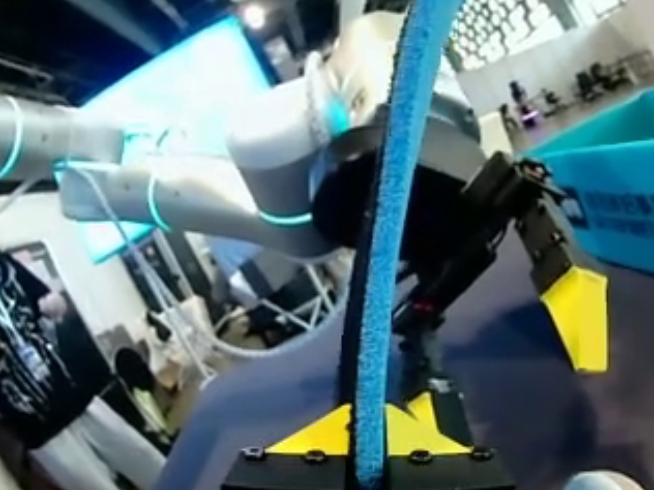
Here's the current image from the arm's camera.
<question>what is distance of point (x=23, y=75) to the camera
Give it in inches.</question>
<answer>175.3 in</answer>
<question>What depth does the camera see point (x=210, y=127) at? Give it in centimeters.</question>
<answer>164.8 cm</answer>
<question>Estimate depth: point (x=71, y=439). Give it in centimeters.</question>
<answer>126.1 cm</answer>
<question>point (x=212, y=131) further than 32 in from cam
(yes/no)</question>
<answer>Yes</answer>
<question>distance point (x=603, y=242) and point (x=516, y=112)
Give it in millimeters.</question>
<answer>6995 mm</answer>
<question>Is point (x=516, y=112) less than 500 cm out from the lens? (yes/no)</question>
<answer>No</answer>
